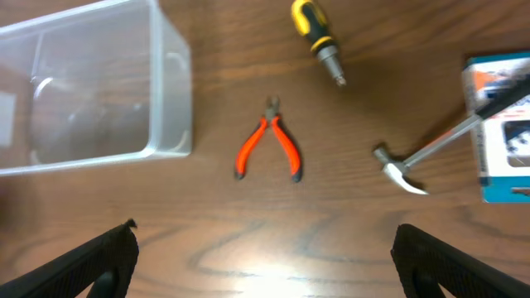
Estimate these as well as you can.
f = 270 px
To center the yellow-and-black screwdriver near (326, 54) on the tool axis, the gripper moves 7 cm to the right and 4 cm up.
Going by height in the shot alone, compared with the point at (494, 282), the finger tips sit higher.
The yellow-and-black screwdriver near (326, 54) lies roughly 27 cm from the fingertips.
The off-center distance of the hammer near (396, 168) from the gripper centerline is 14 cm to the right.
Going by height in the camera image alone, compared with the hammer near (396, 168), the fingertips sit lower.
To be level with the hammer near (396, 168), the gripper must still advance 18 cm.
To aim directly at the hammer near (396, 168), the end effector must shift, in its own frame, down.
